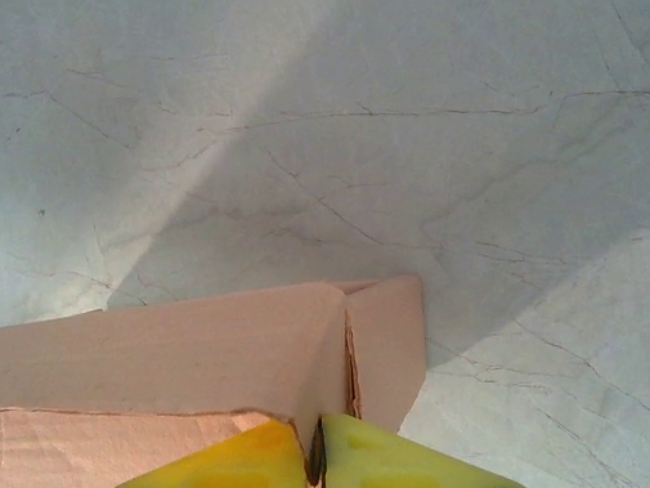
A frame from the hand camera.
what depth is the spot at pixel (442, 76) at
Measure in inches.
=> 7.5 inches
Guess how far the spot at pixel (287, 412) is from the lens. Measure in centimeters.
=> 8.1 centimeters
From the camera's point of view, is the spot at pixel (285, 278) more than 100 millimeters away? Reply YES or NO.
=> YES
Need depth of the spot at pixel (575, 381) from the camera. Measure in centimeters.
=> 18.2 centimeters
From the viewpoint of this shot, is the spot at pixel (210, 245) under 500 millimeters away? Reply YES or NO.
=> YES
